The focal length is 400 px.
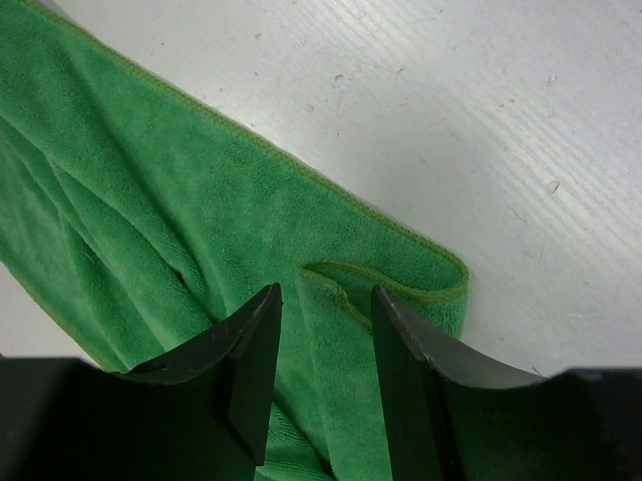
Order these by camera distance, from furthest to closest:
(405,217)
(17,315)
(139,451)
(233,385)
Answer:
(17,315) > (405,217) > (233,385) > (139,451)

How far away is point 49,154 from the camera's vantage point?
8.17 inches

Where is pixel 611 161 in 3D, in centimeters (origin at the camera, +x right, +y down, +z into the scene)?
(10.7, -3.2, 14.8)

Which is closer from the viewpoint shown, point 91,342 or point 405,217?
point 405,217

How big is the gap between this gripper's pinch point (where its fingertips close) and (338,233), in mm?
44

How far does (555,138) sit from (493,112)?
2.6 centimetres

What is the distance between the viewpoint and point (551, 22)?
0.145m

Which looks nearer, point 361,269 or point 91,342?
point 361,269

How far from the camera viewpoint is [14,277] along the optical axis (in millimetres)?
266

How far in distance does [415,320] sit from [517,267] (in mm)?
84

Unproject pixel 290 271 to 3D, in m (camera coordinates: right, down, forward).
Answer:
(-0.019, 0.012, 0.197)

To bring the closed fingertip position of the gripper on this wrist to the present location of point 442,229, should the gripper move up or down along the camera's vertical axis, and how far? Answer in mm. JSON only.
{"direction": "up", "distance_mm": 25}

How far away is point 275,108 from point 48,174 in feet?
0.462

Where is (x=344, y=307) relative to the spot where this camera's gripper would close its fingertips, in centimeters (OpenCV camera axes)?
(0.8, 1.0, 3.2)

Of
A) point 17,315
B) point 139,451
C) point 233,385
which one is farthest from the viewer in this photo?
point 17,315

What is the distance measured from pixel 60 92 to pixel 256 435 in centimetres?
21.2

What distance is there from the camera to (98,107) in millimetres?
212

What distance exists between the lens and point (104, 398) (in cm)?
3.9

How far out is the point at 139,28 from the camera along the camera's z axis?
0.653ft

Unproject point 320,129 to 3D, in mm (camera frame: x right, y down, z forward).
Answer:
(-4, -54, 181)

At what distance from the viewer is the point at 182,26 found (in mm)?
192

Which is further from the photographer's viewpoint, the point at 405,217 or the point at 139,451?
the point at 405,217

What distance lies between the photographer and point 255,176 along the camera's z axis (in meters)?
0.193

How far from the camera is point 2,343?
29.1cm

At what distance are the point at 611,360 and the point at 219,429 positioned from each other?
0.168m

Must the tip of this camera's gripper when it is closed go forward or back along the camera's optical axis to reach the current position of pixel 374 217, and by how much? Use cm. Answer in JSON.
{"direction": "forward", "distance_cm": 2.9}

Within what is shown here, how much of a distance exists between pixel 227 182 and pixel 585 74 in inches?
6.24
